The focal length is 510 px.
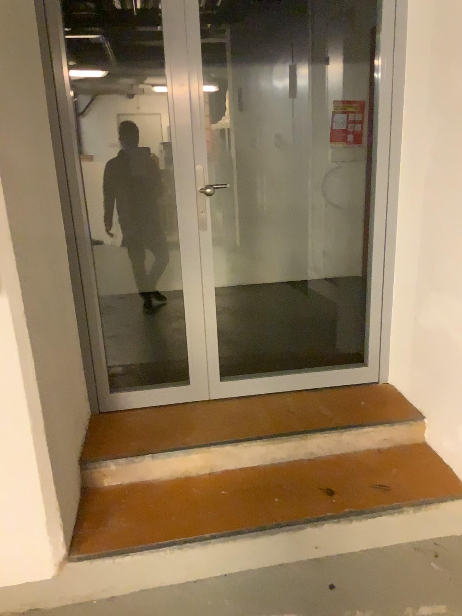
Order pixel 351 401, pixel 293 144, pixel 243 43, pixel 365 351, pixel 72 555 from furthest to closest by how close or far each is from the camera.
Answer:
pixel 293 144
pixel 243 43
pixel 365 351
pixel 351 401
pixel 72 555

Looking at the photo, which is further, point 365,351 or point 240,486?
point 365,351

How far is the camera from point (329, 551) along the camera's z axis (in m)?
1.93

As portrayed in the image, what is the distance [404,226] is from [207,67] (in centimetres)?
261

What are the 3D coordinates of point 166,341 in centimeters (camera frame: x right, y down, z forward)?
(-44, 28, 350)

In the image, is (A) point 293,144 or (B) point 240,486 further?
(A) point 293,144

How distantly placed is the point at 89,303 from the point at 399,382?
154 cm

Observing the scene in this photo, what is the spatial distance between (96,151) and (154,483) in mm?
1459

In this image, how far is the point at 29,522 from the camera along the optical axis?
169 cm

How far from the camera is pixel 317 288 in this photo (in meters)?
4.82

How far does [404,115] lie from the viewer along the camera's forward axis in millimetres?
2234

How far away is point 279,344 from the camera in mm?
3240

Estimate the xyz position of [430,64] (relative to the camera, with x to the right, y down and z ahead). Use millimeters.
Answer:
(794, -935, 2021)

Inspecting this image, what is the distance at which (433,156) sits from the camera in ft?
6.80

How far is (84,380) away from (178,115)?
127cm

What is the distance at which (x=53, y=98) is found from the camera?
2119 mm

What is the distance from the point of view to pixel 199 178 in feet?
7.37

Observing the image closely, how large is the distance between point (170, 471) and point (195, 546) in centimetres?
38

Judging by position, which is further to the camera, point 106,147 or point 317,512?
point 106,147

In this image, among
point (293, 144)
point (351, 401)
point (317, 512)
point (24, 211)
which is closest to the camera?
point (24, 211)

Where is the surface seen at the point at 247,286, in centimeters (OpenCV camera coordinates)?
(17, -14, 476)

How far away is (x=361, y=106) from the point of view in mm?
4465

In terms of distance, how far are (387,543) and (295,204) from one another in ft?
10.5
